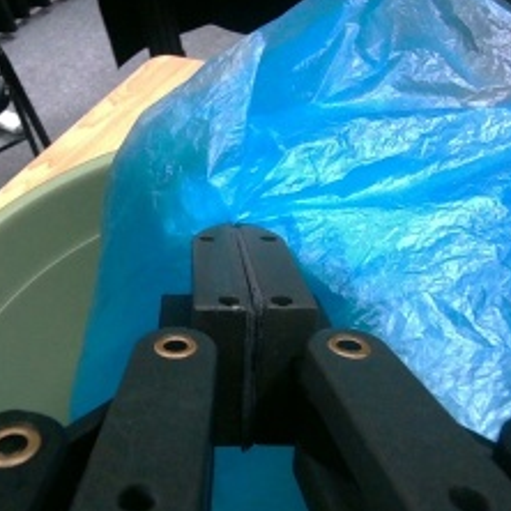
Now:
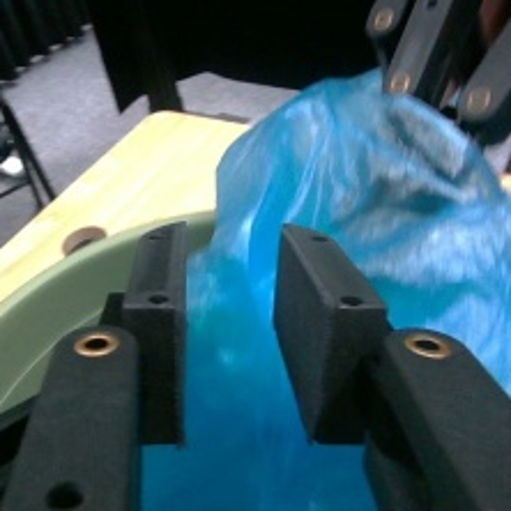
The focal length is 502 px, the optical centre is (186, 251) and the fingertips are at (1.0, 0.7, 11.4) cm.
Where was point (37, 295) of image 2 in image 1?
[2, 231]
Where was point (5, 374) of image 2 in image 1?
out of view
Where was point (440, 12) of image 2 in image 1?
out of view
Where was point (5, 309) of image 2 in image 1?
out of view
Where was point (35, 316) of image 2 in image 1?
[4, 253]
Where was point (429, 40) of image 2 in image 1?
out of view
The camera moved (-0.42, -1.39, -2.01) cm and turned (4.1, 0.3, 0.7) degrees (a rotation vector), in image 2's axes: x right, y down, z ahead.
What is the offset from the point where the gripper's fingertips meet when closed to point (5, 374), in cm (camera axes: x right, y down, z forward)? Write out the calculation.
Match in image 1: out of view, so can't triangulate
Depth ≈ 20.4 cm
Right of the camera = (x - centre x) * depth / focal length = (5 - 186) * 20.4 / 502 = -7.4 cm
Down from the camera = (y - centre y) * depth / focal length = (374 - 251) * 20.4 / 502 = 5.0 cm
Offset = (right, down, depth) - fingertips = (-7.4, 5.0, 20.4) - (1.0, 0.7, 11.4) = (-8.4, 4.3, 9.0) cm
Is that point where the fingertips would close? no
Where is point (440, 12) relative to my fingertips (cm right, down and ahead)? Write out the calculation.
Match in image 1: out of view, so can't triangulate
Depth ≈ 14.3 cm
Right of the camera = (x - centre x) * depth / focal length = (440 - 186) * 14.3 / 502 = 7.2 cm
Down from the camera = (y - centre y) * depth / focal length = (12 - 251) * 14.3 / 502 = -6.8 cm
Offset = (right, down, depth) - fingertips = (7.2, -6.8, 14.3) - (1.0, 0.7, 11.4) = (6.2, -7.5, 2.9) cm
Is that point where the fingertips would close? no
